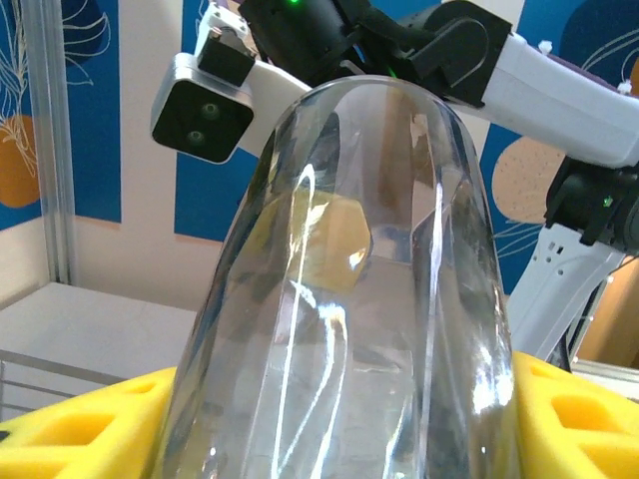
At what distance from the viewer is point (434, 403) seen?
0.063 metres

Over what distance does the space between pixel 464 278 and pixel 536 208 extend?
66.1 cm

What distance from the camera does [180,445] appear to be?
0.065m

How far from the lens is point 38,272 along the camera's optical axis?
0.764 meters

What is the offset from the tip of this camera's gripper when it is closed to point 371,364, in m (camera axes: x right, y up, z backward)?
(0.007, 0.014, 0.028)

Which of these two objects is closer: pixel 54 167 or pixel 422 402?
pixel 422 402

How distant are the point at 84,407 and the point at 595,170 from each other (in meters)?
0.428

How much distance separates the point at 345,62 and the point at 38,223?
75.1 centimetres

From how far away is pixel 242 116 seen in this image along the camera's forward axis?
0.192 metres

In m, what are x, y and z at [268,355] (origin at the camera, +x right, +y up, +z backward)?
(-0.009, -0.020, -0.066)

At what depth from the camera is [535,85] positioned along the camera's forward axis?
290mm

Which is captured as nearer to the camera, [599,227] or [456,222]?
[456,222]

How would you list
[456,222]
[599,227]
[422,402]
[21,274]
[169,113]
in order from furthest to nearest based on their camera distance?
1. [21,274]
2. [599,227]
3. [169,113]
4. [456,222]
5. [422,402]

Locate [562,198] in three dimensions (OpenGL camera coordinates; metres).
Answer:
(0.242, 0.041, -0.388)

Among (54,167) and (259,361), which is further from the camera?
(54,167)

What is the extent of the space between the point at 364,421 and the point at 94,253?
0.886 m

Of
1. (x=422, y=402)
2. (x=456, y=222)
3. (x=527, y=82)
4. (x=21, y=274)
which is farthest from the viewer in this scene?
(x=21, y=274)

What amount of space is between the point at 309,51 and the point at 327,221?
7.78 inches

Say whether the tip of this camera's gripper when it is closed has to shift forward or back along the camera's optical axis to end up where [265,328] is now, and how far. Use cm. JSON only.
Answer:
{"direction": "back", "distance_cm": 2.5}

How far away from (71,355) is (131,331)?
96 millimetres

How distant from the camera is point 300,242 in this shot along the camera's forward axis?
7.8 cm

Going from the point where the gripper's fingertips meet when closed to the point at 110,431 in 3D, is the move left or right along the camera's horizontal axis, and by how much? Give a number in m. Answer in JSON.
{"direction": "left", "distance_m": 0.035}

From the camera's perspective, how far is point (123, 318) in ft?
2.295

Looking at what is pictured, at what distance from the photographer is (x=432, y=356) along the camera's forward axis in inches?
2.65

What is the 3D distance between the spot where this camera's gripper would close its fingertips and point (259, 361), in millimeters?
34

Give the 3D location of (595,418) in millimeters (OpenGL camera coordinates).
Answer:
(47, -30, -66)

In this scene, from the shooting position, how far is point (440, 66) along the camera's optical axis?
0.252 metres
